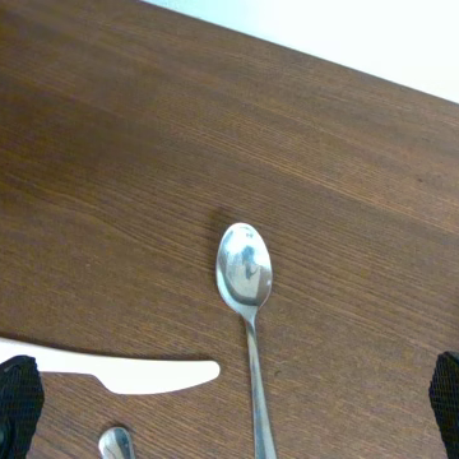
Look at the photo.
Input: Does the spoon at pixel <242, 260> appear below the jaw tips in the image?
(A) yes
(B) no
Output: B
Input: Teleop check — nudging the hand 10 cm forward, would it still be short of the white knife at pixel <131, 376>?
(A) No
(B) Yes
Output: B
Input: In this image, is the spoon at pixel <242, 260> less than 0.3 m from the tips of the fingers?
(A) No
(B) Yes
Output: B
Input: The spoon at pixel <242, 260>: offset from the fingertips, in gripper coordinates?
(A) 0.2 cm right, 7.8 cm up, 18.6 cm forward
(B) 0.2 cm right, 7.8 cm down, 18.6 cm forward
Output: B
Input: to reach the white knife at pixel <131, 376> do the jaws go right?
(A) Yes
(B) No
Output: B
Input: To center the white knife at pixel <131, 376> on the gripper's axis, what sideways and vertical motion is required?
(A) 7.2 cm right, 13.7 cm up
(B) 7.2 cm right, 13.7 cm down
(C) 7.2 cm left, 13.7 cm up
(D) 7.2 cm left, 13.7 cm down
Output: D
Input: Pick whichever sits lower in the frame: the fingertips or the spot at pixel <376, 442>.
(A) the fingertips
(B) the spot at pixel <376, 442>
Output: B
